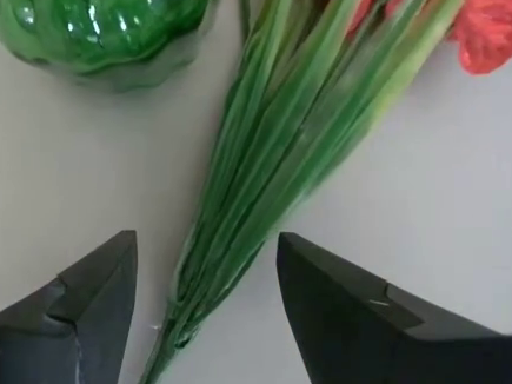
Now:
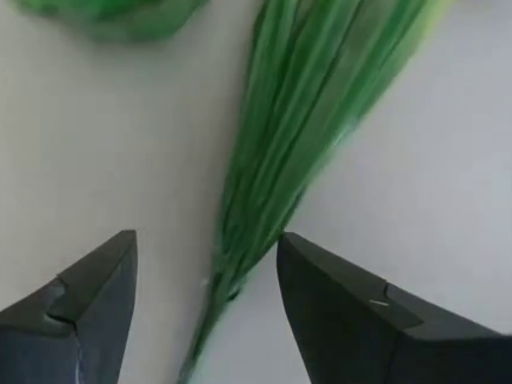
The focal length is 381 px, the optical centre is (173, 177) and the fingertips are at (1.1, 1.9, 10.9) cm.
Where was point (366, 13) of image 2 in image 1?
[324, 101]
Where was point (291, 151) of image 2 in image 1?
[249, 212]
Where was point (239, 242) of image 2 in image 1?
[195, 291]
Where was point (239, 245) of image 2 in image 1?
[195, 294]
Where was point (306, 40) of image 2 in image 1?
[272, 115]
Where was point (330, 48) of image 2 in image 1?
[291, 127]
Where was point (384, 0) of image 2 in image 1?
[341, 90]
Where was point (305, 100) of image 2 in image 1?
[266, 169]
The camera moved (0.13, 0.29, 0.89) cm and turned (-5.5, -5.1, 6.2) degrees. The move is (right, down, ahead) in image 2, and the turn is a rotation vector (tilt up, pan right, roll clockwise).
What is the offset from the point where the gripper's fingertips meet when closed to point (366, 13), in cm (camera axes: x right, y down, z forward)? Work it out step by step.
Match in image 1: (324, 101)
Lens distortion: small
Corrected for the turn = (324, 101) rotated by (5.5, 5.1, -6.2) degrees = (358, 39)
Parallax in y = 39 - 13 = 26 px
Pixels from centre = 39 - 177 = -138 px
Depth = (focal length * move down - pixels from centre * move ahead) / parallax = (381 * 0.29 - (-138) * 0.89) / 26 = (110.49 - (-122.82)) / 26 = 233.31 / 26 = 9.0 cm
Right of the camera = (x - centre x) * depth / focal length = (366 - 173) * 9.0 / 381 = 4.6 cm
Down from the camera = (y - centre y) * depth / focal length = (13 - 177) * 9.0 / 381 = -3.9 cm
Offset = (right, down, depth) - fingertips = (4.6, -3.9, 9.0) - (1.1, 1.9, 10.9) = (3.5, -5.8, -1.9) cm
Would the fingertips close on that exact spot? no
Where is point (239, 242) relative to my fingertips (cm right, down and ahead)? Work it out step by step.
Match in image 1: (195, 291)
Lens distortion: small
Corrected for the turn = (195, 291) rotated by (5.5, 5.1, -6.2) degrees = (238, 248)
Parallax in y = 248 - 242 = 6 px, too small to triangulate
Depth: about 11.5 cm
Right of the camera = (x - centre x) * depth / focal length = (239 - 173) * 11.5 / 381 = 2.0 cm
Down from the camera = (y - centre y) * depth / focal length = (242 - 177) * 11.5 / 381 = 2.0 cm
Offset = (right, down, depth) - fingertips = (2.0, 2.0, 11.5) - (1.1, 1.9, 10.9) = (0.9, 0.1, 0.6) cm
Would the fingertips close on that exact spot? maybe
